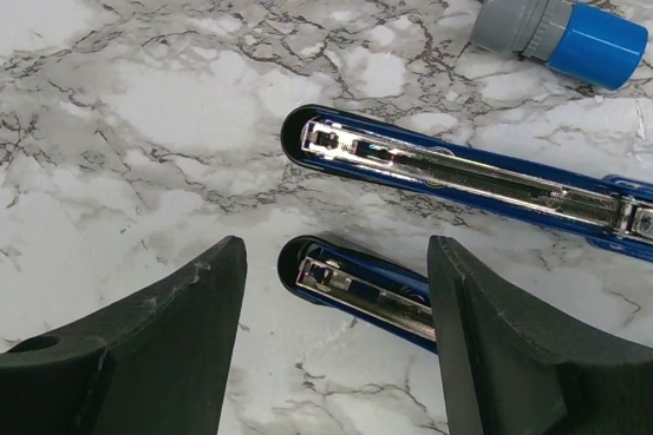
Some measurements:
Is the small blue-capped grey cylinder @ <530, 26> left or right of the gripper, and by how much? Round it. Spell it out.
right seven centimetres
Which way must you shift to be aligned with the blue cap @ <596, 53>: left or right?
right
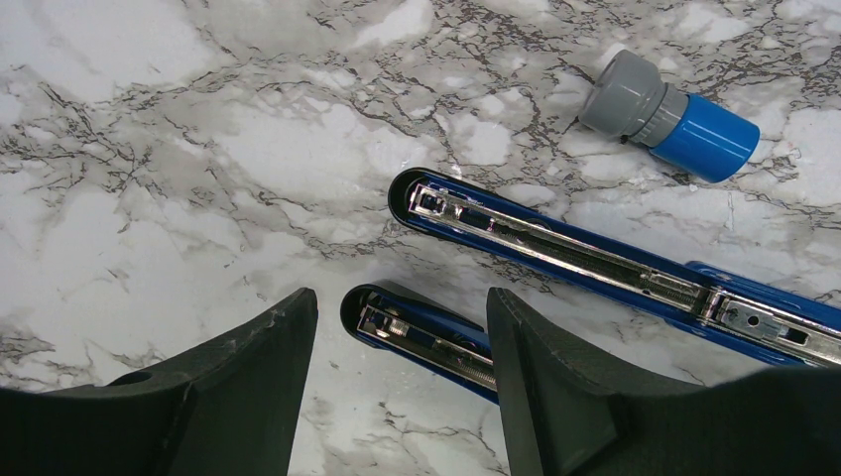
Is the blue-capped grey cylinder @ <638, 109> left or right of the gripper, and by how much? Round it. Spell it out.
right nine centimetres
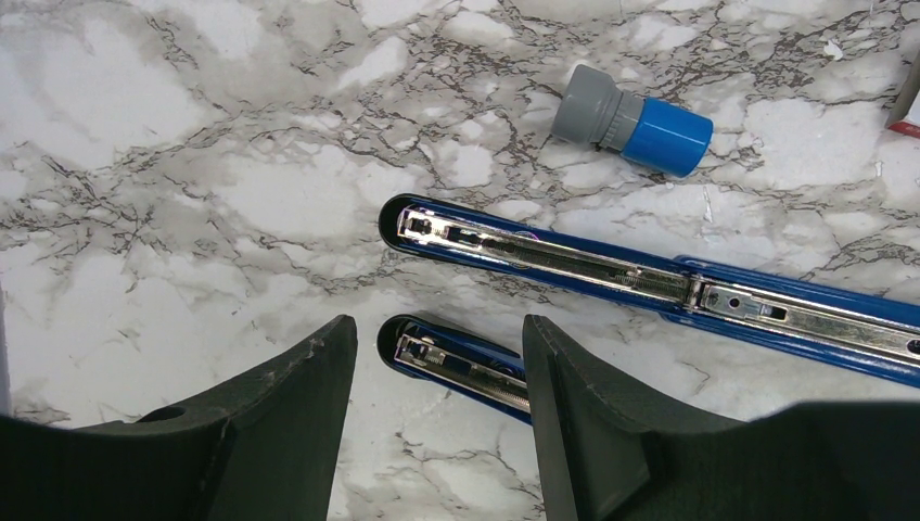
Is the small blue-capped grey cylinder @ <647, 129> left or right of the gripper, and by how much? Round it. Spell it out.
right nine centimetres
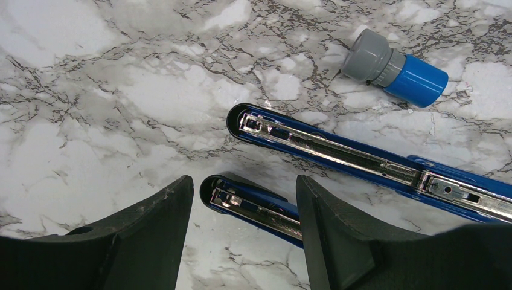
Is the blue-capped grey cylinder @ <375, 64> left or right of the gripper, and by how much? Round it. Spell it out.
right eight centimetres
